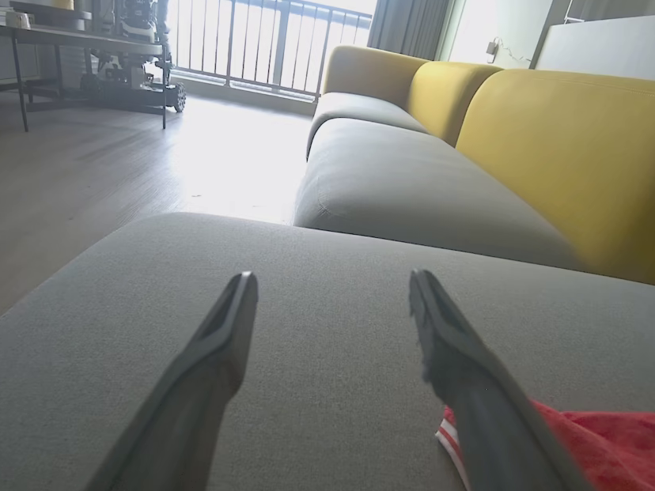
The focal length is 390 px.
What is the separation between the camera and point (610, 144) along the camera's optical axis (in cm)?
77.1

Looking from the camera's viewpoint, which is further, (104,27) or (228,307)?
(104,27)

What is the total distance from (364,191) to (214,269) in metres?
0.42

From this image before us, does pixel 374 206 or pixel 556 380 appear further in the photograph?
pixel 374 206

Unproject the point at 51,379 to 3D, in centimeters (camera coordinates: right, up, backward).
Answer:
(-18.9, -9.2, -26.5)

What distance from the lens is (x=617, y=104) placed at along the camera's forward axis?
0.78 m

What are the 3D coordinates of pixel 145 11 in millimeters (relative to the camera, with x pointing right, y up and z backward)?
(-1133, 1460, -2275)

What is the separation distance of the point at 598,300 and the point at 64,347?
548 millimetres

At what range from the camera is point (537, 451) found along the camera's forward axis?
57 mm

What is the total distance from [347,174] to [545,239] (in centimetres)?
42.4

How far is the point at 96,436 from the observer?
234mm

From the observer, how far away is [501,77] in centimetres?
134.0

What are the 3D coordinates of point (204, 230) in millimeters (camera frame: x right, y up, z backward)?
(-155, 19, -485)

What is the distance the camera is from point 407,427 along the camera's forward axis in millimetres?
268

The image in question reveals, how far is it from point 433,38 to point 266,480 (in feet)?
12.00

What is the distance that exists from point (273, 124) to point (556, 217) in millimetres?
2209

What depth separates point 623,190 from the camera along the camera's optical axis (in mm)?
718

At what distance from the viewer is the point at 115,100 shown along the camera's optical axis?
7.904 feet

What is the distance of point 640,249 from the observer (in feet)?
2.29

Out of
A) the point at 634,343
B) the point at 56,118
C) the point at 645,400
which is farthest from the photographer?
the point at 56,118

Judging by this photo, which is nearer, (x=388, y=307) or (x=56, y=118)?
(x=388, y=307)

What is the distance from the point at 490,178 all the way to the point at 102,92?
8.090 feet

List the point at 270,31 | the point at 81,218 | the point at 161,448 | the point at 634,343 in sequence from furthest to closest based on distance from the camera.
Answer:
the point at 270,31 → the point at 81,218 → the point at 634,343 → the point at 161,448
